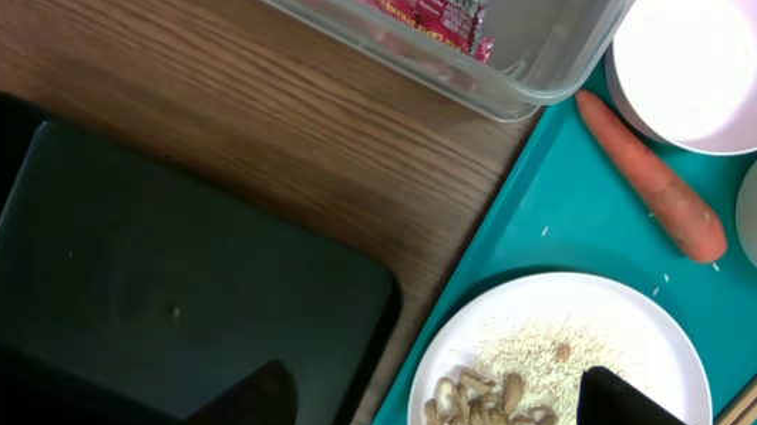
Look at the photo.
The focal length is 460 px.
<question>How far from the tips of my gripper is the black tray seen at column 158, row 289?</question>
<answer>26.6 centimetres</answer>
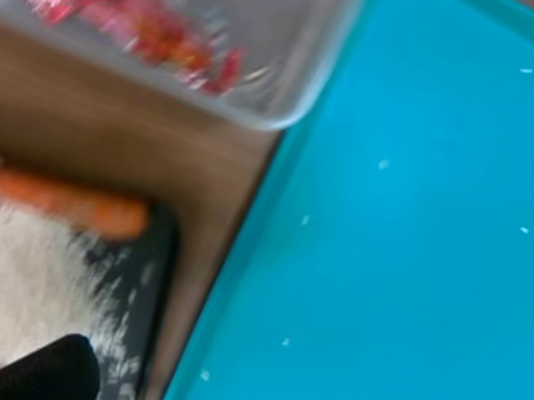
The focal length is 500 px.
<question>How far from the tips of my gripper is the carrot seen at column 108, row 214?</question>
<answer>24.2 centimetres</answer>
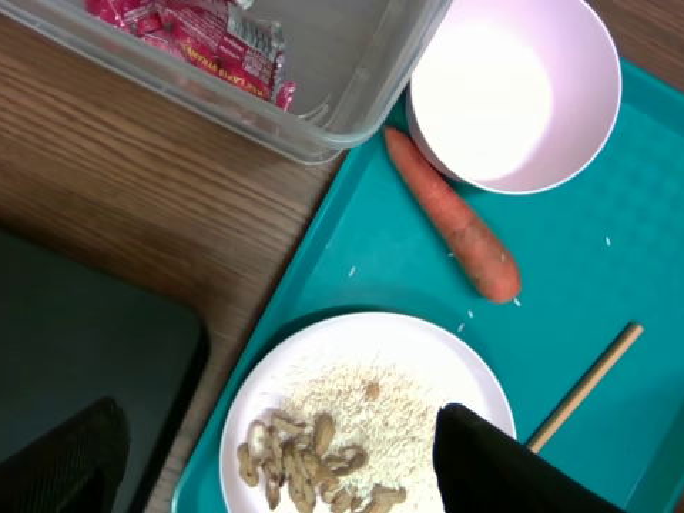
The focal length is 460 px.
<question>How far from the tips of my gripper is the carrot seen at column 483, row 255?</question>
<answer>22.2 centimetres</answer>
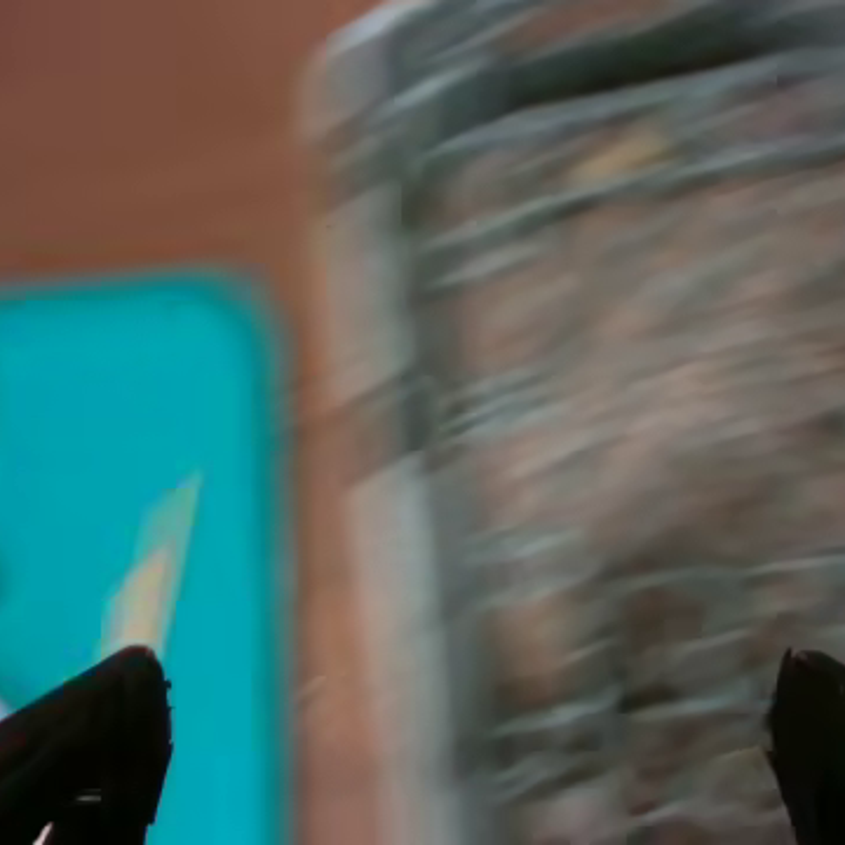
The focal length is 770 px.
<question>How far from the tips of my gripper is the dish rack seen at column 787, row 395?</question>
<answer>25.2 centimetres</answer>
